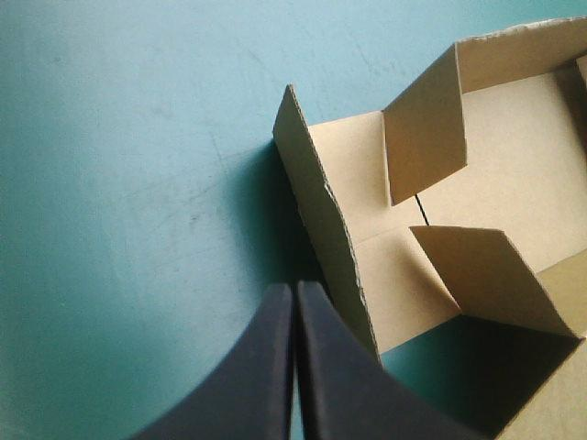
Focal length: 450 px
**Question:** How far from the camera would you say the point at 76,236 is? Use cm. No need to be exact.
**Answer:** 29cm

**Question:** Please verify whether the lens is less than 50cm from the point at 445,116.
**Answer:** Yes

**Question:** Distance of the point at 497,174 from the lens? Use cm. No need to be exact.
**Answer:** 40cm

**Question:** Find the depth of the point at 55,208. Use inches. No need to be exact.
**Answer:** 11in

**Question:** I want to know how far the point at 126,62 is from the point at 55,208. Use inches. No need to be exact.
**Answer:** 5in

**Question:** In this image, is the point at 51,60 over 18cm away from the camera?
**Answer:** Yes

